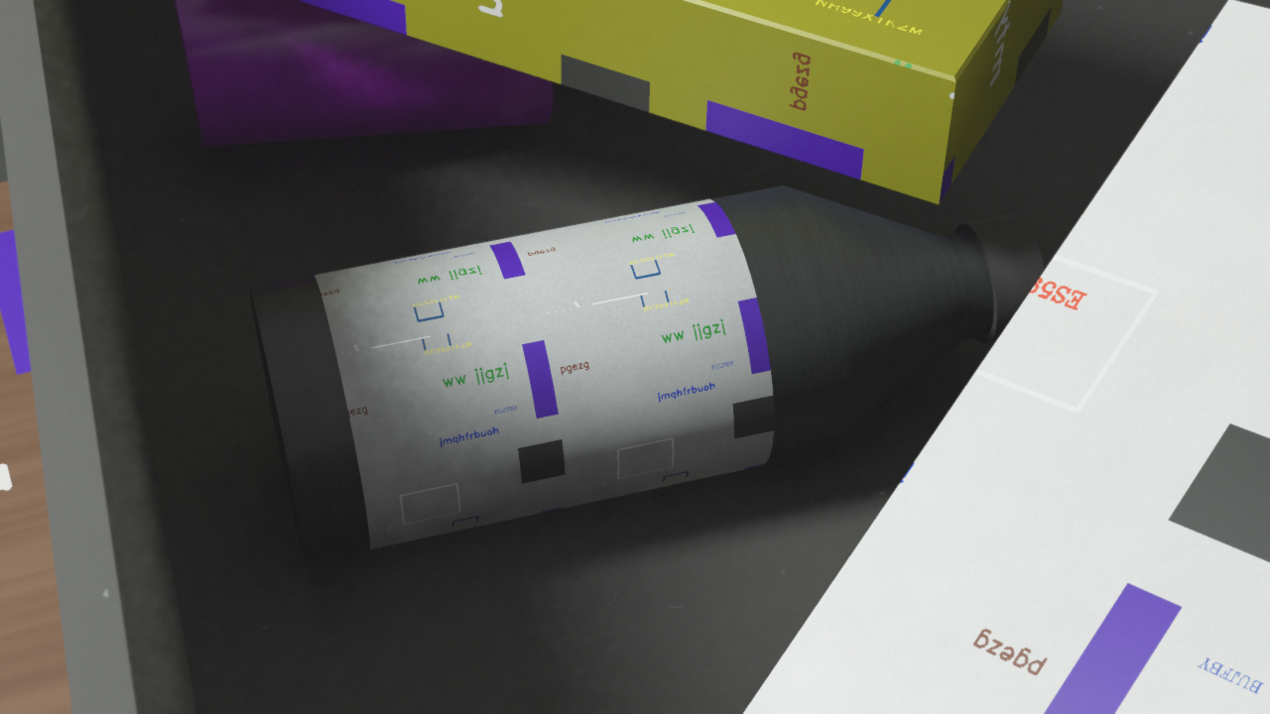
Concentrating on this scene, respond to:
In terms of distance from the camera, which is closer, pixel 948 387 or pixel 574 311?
pixel 574 311

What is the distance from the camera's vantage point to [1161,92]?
2.216 feet

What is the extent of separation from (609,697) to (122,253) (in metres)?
0.20

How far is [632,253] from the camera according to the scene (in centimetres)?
53.2

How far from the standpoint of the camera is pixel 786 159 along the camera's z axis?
0.66 metres

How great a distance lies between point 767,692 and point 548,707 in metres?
0.07

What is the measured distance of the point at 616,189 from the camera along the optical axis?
2.130 feet

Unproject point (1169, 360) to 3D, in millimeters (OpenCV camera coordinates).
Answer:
(108, 1, 470)

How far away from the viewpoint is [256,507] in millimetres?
566

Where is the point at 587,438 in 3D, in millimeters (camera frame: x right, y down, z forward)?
(-11, 18, 524)

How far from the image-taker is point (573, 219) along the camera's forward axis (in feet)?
2.10

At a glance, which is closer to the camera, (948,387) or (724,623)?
(724,623)

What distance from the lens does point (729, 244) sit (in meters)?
0.53

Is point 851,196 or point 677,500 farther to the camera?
point 851,196

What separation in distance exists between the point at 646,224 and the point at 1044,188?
153 mm

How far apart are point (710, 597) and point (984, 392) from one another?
93 mm

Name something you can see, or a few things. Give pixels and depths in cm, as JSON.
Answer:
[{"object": "bottle", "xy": [610, 357], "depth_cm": 52.1}]

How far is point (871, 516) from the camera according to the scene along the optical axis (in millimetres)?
560
